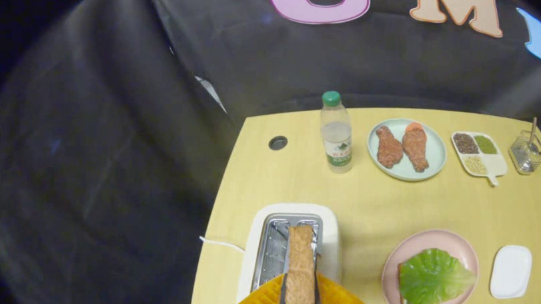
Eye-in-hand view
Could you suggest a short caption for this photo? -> A gripper holds a piece of bread over a toaster on a table set with food.
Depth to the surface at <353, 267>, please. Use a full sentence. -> Measured from the camera, the surface at <353, 267> is 13 inches away.
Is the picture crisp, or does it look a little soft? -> It looks a little soft and low in resolution, though the main objects are still recognizable.
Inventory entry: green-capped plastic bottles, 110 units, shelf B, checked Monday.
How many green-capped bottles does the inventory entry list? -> 110 units
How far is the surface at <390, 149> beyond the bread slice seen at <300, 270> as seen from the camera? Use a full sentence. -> Depth-wise, the surface at <390, 149> exceeds the bread slice seen at <300, 270> by 15 inches.
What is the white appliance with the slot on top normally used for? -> Toasting bread
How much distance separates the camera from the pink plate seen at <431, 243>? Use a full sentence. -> In camera coordinates, the pink plate seen at <431, 243> has a depth of 12 inches.
